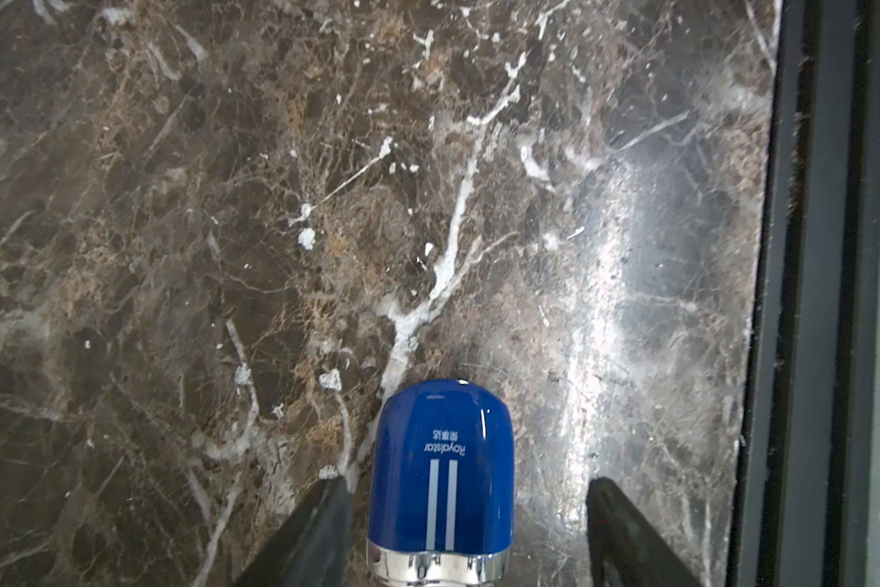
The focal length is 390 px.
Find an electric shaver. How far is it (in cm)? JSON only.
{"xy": [442, 483], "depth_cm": 14.1}
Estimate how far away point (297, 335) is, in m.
0.177
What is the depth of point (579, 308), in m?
0.185
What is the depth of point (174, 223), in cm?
18.1
